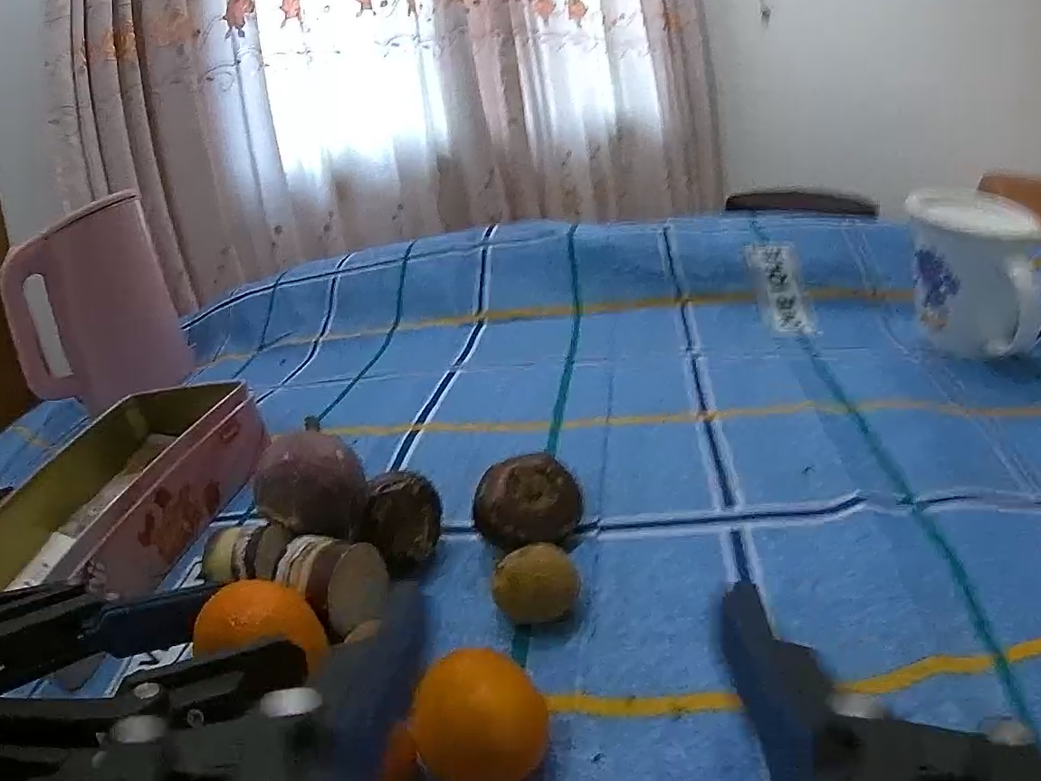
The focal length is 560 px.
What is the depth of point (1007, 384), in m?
0.259
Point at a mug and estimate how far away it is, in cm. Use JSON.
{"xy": [978, 296], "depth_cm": 27.0}
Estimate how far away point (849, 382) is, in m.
0.285
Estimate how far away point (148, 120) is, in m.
0.727
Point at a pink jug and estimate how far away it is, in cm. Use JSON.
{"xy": [122, 341], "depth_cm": 40.6}
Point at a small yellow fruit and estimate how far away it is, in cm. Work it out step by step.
Location: (535, 582)
Edges: (496, 604), (573, 566)
Span in the image = sqrt((573 - 496)^2 + (604 - 566)^2) = 86 px
Physical span ≈ 2.8 cm
Distance from the camera = focal length * physical span / span in the image = 560 * 2.8 / 86 = 18.2 cm
